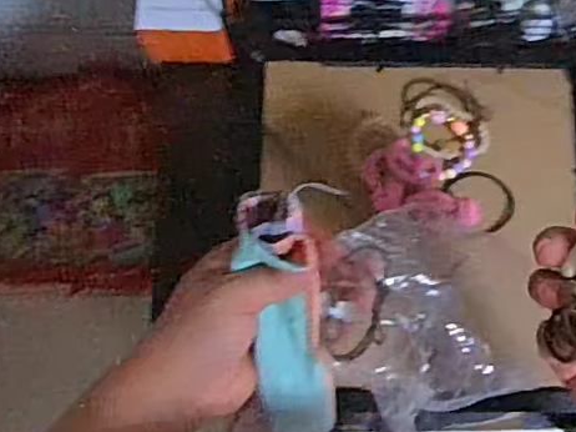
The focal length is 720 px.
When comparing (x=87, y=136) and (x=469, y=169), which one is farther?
(x=87, y=136)

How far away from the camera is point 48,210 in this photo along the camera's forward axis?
2.932 ft

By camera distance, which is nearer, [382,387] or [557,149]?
[382,387]

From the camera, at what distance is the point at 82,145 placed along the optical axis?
0.935 m

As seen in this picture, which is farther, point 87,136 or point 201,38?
point 87,136

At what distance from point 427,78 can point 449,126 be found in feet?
0.142

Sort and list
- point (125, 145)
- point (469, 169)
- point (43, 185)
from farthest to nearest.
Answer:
point (125, 145), point (43, 185), point (469, 169)

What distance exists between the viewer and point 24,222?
865mm

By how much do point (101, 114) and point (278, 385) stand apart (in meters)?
0.632

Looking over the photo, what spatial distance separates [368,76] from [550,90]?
14.4 centimetres

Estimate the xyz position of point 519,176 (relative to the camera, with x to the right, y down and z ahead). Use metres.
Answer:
(0.175, -0.030, 0.536)

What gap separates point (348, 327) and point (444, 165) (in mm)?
191

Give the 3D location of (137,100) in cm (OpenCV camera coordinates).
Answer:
(-20.1, -15.6, 98.7)

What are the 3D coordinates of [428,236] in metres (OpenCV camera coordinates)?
(0.102, 0.015, 0.518)

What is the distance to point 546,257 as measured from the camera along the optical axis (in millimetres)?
315

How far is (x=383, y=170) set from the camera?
51.8cm

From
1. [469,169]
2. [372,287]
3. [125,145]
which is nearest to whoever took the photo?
[372,287]

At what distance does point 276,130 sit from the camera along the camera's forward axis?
543 millimetres

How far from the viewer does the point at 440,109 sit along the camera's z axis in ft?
1.794

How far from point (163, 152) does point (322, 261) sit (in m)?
0.656

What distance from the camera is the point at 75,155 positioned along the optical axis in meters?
0.931

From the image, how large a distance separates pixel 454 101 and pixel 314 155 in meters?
0.117

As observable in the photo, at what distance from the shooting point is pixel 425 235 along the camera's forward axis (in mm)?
518
